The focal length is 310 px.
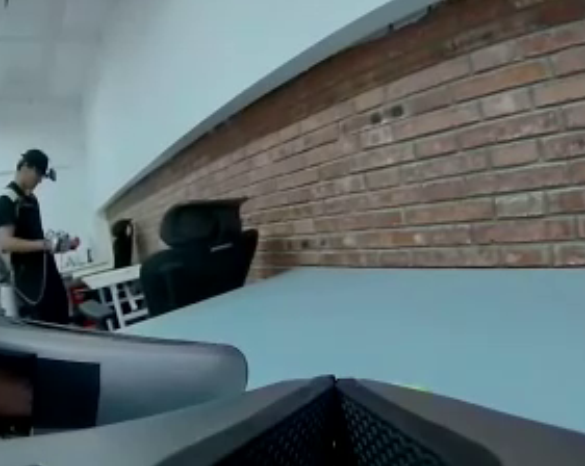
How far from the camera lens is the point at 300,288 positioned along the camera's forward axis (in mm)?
869

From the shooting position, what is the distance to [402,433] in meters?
0.069

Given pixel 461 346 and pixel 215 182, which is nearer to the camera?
pixel 461 346

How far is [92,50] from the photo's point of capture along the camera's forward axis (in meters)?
2.919

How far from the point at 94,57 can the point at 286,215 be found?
3.453 metres

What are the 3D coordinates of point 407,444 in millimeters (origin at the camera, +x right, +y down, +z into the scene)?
(27, 54, 67)

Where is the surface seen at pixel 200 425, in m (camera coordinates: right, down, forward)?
(-0.025, 0.050, 0.075)

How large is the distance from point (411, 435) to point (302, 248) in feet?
3.528

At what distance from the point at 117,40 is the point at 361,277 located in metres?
2.781

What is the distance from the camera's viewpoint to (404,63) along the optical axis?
2.339 feet

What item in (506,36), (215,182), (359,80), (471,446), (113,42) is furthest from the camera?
(113,42)

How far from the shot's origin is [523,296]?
0.464 m

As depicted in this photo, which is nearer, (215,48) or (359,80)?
(359,80)

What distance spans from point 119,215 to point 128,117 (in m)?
1.577

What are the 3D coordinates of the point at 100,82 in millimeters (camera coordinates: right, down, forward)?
(-2007, -1516, 2844)

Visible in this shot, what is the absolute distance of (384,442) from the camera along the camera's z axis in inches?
2.98

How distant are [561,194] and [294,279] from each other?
761 mm

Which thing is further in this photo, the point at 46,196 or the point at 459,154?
the point at 46,196

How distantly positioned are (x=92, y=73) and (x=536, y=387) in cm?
441.6

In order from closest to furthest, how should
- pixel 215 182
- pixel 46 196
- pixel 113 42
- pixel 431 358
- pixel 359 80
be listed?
pixel 431 358 → pixel 359 80 → pixel 215 182 → pixel 113 42 → pixel 46 196

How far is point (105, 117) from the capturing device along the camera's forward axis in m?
2.780

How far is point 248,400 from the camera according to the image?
0.090 m

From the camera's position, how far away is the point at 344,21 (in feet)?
2.231
